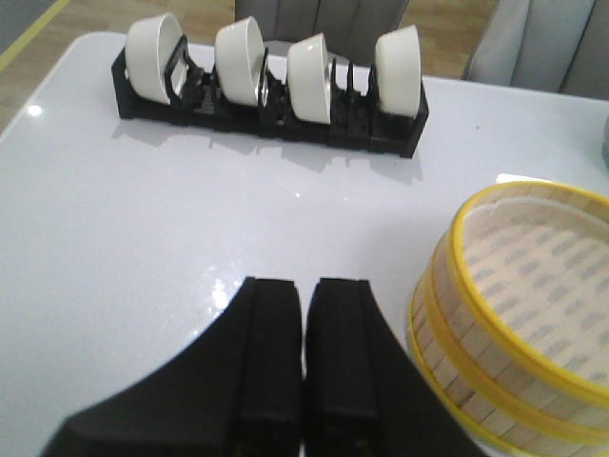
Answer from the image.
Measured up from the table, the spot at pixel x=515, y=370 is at 11.1 cm.
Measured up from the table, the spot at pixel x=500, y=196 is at 11.8 cm.
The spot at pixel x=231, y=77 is 7.5 cm above the table.
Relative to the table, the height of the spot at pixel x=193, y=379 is 33.1 cm.
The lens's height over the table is 40.6 cm.
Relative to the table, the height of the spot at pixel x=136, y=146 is 0.0 cm.
